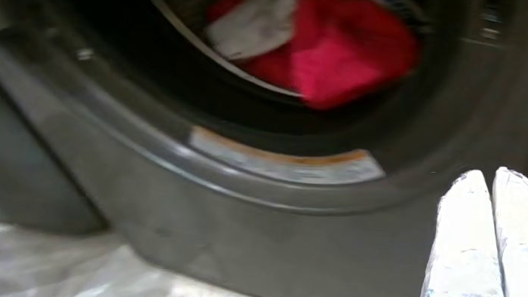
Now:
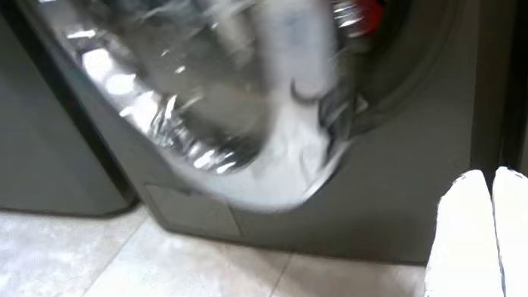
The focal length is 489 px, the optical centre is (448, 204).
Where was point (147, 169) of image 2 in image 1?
[119, 195]
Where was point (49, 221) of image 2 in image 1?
[15, 233]
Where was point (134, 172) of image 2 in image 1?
[104, 202]
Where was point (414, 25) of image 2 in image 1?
[451, 93]
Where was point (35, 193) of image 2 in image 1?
out of view
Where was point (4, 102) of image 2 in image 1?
out of view
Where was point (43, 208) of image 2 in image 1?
[8, 218]
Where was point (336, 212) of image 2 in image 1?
[334, 277]
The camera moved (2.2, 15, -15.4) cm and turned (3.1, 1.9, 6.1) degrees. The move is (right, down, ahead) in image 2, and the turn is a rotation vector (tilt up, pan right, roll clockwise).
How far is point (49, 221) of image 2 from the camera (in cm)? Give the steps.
In image 1: (15, 233)
Lens distortion: small
With the camera's turn undone = (15, 233) rotated by (-3.1, -1.9, -6.1) degrees = (-11, 310)
Shift in y = 310 - 221 = 89 px
Pixels from centre = 310 - 204 = 106 px
Depth = (focal length · move down - pixels from centre · move ahead) / shift = (489 · 15 - 106 · (-15.4)) / 89 = (7335 - (-1632.4)) / 89 = 8967.4 / 89 = 100.8 cm
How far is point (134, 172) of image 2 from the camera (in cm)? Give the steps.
In image 1: (104, 202)
Lens distortion: small
With the camera's turn undone = (104, 202) rotated by (-3.1, -1.9, -6.1) degrees = (81, 267)
Shift in y = 267 - 172 = 95 px
Pixels from centre = 267 - 204 = 63 px
Depth = (focal length · move down - pixels from centre · move ahead) / shift = (489 · 15 - 63 · (-15.4)) / 95 = (7335 - (-970.2)) / 95 = 8305.2 / 95 = 87.4 cm
